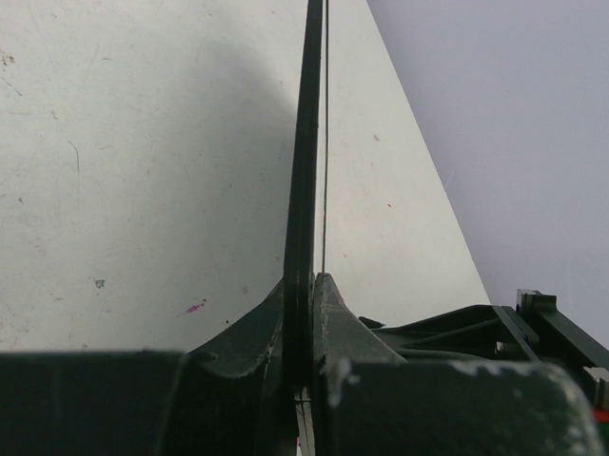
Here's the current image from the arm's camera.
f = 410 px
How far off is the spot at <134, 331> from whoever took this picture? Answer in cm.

Roughly 21.3 centimetres.

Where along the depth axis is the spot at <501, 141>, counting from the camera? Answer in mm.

About 635 millimetres from the camera.

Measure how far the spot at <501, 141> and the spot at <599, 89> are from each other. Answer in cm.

14.2 centimetres

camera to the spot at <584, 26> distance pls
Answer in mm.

That's 552 millimetres.

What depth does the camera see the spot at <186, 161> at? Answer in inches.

Looks like 11.0 inches.

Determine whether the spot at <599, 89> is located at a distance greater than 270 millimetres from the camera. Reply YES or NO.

YES.

